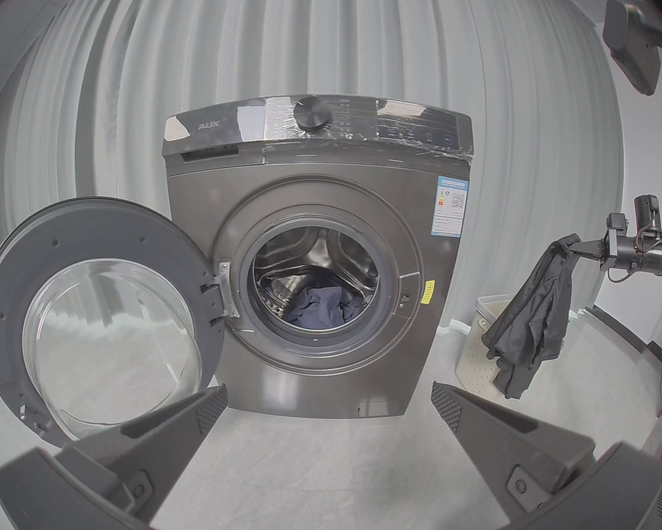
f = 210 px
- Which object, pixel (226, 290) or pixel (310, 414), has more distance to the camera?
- Pixel (310, 414).
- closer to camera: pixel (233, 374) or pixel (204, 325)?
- Pixel (204, 325).
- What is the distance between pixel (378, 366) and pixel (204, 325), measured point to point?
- 16.5 inches.
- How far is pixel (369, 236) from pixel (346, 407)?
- 19.9 inches.
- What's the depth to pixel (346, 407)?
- 21.9 inches.
